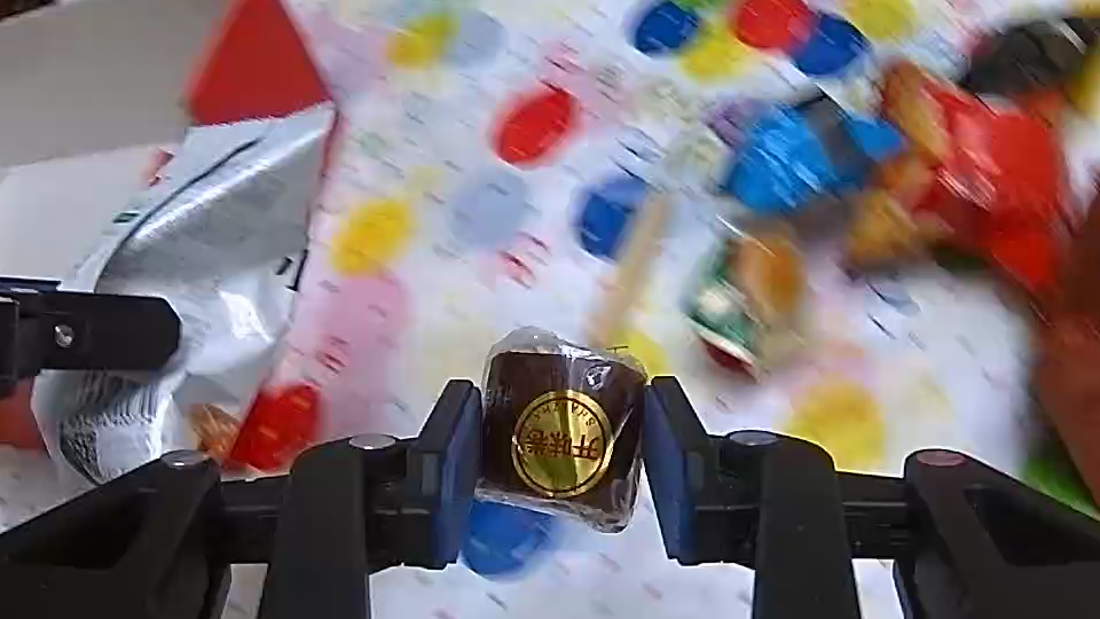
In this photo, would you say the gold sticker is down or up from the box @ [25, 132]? Down.
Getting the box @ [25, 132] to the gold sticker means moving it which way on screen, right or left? Right.
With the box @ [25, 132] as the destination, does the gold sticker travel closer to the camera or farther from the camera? Farther.
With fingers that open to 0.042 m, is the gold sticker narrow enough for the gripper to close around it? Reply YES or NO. YES.
